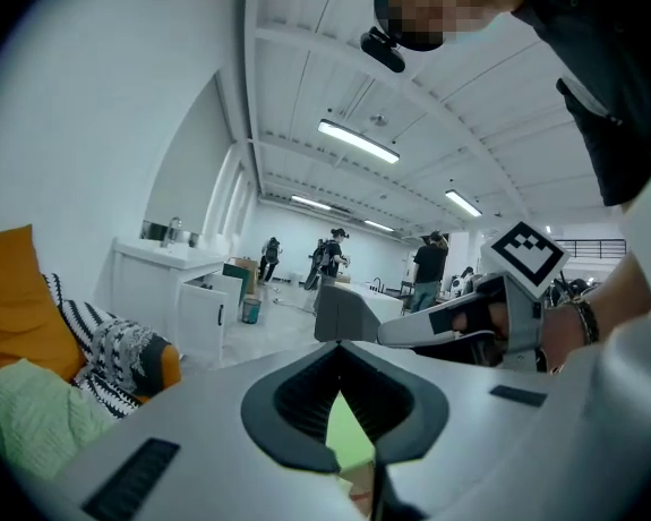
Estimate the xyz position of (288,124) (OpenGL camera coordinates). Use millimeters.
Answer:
(-609, 2117, -2185)

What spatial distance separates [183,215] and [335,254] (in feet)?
6.998

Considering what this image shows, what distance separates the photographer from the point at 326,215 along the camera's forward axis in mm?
4506

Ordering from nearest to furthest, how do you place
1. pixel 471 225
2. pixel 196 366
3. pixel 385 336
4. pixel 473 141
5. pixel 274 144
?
1. pixel 385 336
2. pixel 196 366
3. pixel 473 141
4. pixel 274 144
5. pixel 471 225

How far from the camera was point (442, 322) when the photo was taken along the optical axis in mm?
116

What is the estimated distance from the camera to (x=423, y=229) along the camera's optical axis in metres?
4.308

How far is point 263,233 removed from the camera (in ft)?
14.173

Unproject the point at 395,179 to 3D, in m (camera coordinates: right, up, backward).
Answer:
(1.425, 1.665, -3.096)

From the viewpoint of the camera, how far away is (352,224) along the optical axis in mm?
4391

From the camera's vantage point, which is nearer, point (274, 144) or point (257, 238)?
point (274, 144)

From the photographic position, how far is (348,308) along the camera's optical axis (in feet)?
2.984

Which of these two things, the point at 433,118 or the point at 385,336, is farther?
the point at 433,118

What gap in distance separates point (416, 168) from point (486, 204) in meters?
1.909

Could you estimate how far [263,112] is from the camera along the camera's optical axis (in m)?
1.972

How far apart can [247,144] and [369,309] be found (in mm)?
3232

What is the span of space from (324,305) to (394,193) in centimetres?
324.0

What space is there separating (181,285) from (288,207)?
382.4cm

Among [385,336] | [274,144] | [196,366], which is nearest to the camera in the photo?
[385,336]

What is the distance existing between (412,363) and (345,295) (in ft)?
2.817

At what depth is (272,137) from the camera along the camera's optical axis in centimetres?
250.9

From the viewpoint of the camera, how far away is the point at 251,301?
6.668 ft

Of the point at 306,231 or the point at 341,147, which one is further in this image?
the point at 306,231

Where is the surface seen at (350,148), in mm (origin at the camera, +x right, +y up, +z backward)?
(405, 1899, -2540)
